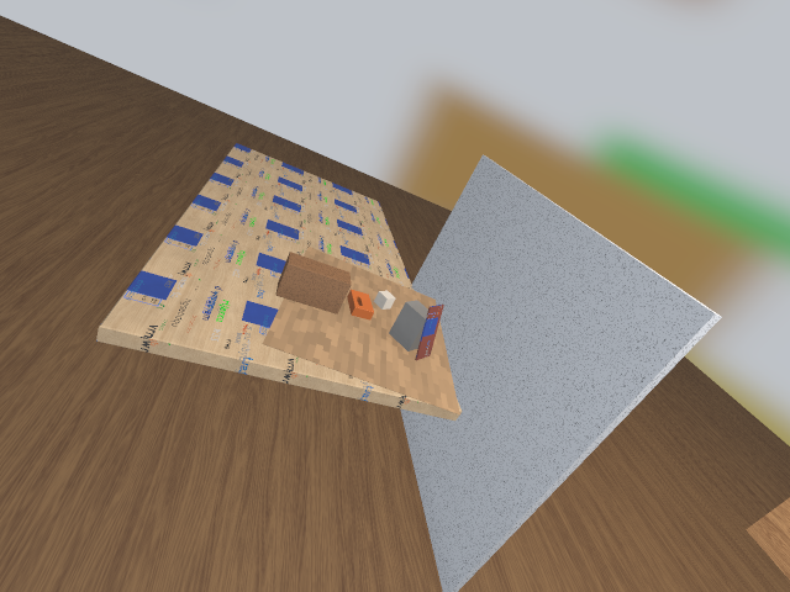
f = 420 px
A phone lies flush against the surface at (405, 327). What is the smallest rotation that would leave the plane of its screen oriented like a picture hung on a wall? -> 0°
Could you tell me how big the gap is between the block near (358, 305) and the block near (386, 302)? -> 1.1 in
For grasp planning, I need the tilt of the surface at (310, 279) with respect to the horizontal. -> 89°
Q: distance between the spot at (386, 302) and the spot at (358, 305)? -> 3.7 in
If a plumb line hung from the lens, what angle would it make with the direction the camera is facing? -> 66°
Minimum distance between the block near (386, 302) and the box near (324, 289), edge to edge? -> 4.2 in
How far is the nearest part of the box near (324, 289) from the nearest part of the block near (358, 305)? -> 1.1 in
